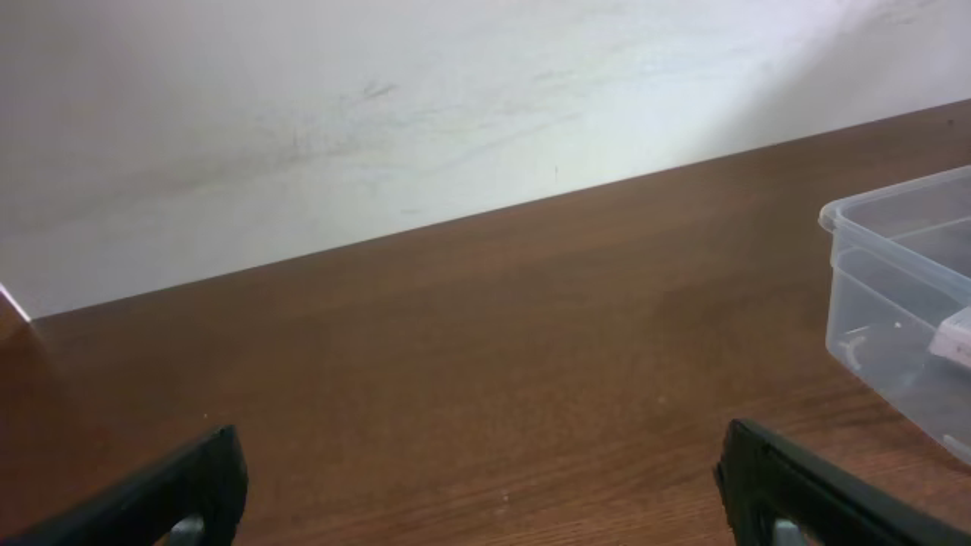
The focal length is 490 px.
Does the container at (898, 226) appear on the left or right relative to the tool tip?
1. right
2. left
1. right
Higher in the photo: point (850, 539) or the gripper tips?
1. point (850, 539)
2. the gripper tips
2. the gripper tips
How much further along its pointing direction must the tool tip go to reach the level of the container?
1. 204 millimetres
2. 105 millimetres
1. 204 millimetres
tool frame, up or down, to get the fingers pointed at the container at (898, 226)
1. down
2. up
1. down
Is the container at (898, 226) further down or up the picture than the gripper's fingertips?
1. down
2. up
2. up
